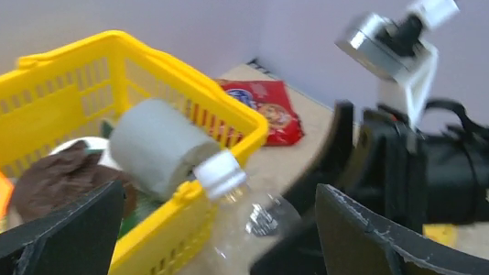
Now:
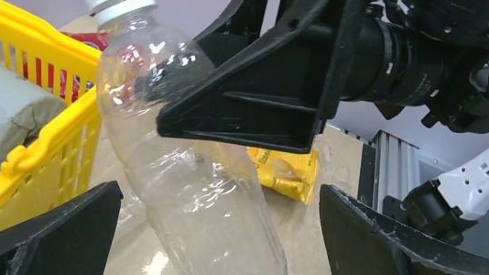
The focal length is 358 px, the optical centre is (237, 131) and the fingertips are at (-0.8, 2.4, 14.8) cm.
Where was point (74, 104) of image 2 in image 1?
[226, 150]
